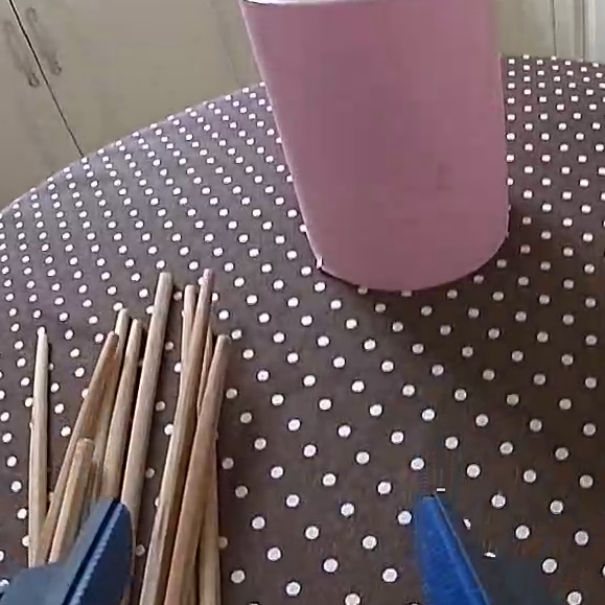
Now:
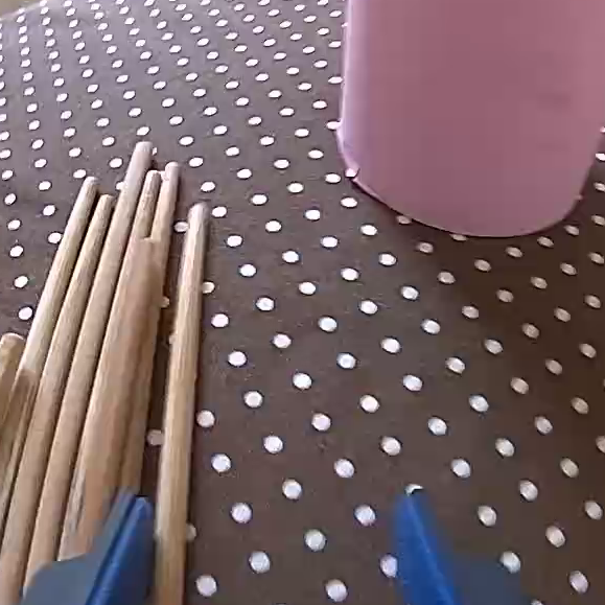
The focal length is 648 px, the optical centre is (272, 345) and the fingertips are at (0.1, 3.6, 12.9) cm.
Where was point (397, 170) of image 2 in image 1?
[348, 255]
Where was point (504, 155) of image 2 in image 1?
[420, 224]
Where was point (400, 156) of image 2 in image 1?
[347, 244]
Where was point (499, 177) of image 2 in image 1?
[423, 241]
